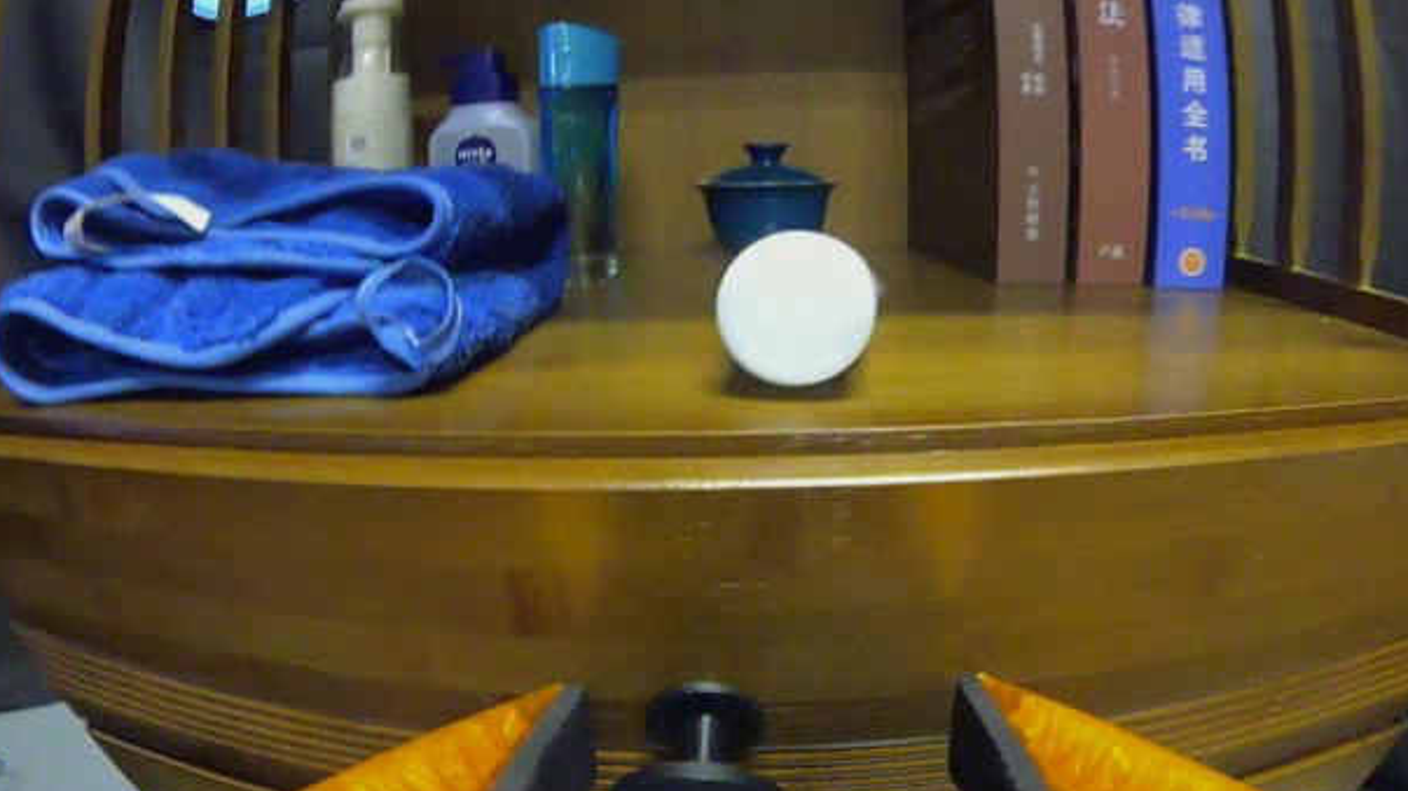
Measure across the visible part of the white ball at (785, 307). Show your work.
Physical size ≈ 3.6 cm
Edges: (716, 307), (875, 307)
Size in pixels = 875 − 716 = 159 px
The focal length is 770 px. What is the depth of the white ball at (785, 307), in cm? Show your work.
Depth = focal length × physical size ÷ size in pixels = 770 × 3.6 ÷ 159 = 17.4 cm
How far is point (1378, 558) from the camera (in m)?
0.146
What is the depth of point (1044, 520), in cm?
13.9
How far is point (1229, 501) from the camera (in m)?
0.139
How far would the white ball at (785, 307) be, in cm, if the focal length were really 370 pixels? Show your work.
Depth = focal length × physical size ÷ size in pixels = 370 × 3.6 ÷ 159 = 8.4 cm
